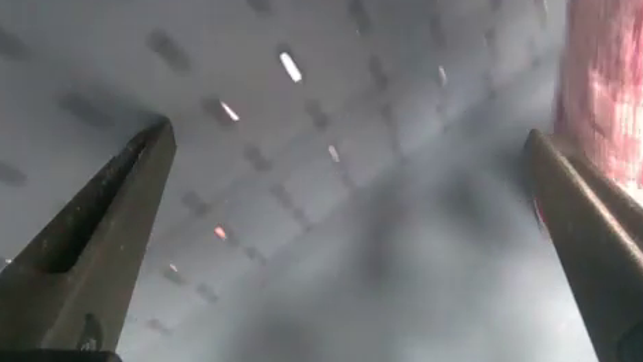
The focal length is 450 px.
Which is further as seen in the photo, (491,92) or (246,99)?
(491,92)

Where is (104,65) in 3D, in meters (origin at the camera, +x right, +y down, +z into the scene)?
(-0.048, -0.026, 0.098)

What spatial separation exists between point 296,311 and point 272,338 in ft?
0.047

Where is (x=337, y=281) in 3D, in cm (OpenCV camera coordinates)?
(0.7, 4.2, 19.2)

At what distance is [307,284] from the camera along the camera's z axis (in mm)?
195

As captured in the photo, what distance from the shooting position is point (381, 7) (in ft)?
0.415

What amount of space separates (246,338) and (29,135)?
0.122 m

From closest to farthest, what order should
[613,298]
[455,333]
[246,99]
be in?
[613,298], [246,99], [455,333]

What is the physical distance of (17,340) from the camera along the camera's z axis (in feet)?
0.221

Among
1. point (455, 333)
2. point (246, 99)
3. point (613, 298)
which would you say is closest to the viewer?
point (613, 298)

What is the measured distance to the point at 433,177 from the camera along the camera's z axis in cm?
20.2

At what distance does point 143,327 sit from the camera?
17.7 centimetres

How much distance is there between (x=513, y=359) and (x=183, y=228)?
12.3 cm

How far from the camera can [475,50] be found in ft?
0.532

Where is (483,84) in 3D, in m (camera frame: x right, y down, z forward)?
(0.064, -0.038, 0.180)

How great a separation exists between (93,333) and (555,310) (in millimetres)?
153

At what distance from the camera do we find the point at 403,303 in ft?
0.593

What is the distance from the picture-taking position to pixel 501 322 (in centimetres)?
16.8

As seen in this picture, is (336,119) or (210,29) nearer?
(210,29)

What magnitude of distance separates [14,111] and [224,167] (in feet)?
0.190

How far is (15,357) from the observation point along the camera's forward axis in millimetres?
64

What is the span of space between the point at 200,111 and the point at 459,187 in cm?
12.3

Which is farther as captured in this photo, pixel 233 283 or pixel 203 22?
pixel 233 283
